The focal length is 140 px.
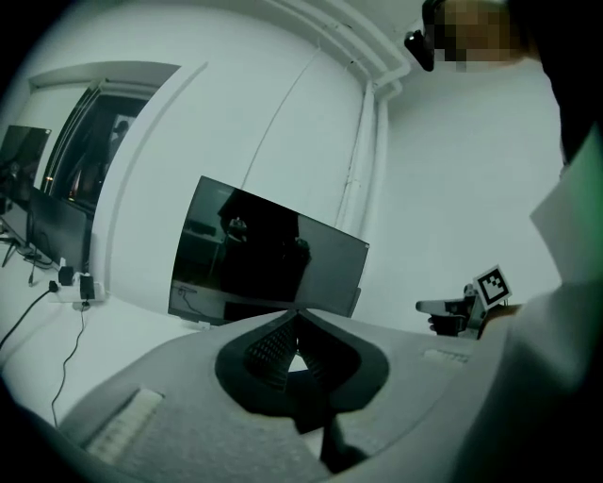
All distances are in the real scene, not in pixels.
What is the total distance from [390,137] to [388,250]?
3.638 feet

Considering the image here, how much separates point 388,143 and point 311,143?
95.9 centimetres

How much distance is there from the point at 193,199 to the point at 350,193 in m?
0.715

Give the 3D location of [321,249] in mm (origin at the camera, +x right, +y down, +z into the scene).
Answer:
(71, 31, 460)

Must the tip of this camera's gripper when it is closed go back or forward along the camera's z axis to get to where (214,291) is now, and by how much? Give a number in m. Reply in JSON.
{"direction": "forward", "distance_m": 0.221}

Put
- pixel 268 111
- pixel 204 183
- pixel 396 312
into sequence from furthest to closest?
pixel 396 312, pixel 268 111, pixel 204 183

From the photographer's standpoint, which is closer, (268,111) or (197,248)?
(197,248)

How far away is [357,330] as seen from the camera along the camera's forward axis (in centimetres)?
6.9

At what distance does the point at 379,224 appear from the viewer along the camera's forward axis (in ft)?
3.296

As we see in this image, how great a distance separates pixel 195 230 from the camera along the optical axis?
302 mm

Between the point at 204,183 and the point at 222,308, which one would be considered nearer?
the point at 204,183

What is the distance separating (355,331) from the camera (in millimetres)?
67

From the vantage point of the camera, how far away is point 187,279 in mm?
299

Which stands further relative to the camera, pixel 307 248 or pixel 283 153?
pixel 283 153

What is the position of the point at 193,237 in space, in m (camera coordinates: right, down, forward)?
(-0.260, -0.007, 0.301)

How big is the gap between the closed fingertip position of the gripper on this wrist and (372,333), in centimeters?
5.6

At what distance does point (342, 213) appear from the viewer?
2.460 ft

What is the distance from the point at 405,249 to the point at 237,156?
107.1cm

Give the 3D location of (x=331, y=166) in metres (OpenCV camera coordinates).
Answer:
(0.176, -0.417, 0.744)

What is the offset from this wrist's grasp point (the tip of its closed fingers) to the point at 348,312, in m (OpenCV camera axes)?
(0.194, 0.252, 0.434)

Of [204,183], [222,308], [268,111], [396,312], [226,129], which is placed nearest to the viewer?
[204,183]

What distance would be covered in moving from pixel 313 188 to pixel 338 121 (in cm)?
54.2

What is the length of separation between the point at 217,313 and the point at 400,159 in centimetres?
150.2

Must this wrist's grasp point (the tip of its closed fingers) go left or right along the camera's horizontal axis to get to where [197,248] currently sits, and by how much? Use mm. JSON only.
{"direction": "left", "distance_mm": 262}

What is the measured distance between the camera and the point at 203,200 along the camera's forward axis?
30.3 cm

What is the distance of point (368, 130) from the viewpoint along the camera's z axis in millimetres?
797

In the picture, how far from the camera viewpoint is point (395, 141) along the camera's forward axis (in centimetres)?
100.9
